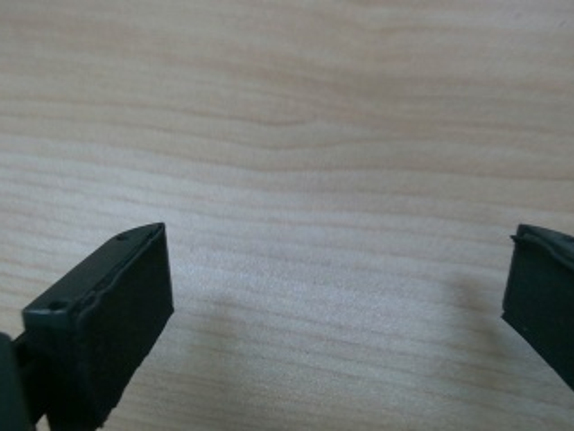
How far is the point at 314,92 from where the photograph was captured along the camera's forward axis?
14.5 cm

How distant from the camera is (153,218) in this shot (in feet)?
0.439

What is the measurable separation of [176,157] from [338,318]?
0.079m

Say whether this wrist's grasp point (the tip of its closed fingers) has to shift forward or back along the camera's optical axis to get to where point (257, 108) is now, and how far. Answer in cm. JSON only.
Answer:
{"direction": "forward", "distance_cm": 3.3}

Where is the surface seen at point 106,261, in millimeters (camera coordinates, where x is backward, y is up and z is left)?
(-73, -8, 33)

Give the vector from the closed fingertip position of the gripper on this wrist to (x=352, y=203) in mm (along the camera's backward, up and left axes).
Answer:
(-16, 10, -8)

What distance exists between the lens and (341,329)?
0.114 metres

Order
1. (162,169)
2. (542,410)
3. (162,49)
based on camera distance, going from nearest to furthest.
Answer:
(542,410), (162,169), (162,49)

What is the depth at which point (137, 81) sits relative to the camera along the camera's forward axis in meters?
0.156

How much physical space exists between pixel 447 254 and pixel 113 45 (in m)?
0.154

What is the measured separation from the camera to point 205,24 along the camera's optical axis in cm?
16.4

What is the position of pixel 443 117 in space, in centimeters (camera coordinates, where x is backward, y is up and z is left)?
(-13.6, 3.5, -5.6)

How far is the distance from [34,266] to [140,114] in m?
0.065

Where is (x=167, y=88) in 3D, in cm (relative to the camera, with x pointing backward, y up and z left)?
(-15.3, 4.9, 4.6)

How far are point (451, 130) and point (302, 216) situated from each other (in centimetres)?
6.1

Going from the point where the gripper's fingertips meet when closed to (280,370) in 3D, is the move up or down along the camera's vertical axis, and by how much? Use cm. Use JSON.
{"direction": "down", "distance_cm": 3.8}

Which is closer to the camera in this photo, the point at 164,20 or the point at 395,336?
the point at 395,336

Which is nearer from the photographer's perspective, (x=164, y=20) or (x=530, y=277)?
(x=530, y=277)

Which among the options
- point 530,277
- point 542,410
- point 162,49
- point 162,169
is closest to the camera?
point 530,277

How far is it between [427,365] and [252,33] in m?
0.139

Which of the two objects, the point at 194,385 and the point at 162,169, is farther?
the point at 162,169

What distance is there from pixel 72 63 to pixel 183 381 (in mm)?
134

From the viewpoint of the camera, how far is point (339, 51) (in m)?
0.152

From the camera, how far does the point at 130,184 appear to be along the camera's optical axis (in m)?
0.139

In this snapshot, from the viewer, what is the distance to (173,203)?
134mm

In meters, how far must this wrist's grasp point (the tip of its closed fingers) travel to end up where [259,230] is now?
0.027

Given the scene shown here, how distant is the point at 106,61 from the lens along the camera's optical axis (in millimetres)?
161
